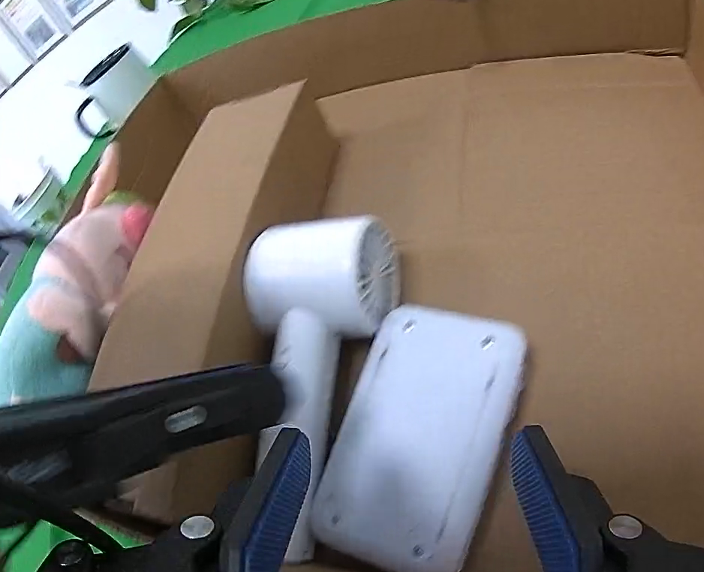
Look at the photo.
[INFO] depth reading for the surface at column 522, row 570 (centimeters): 14.5
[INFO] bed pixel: Not in this picture.
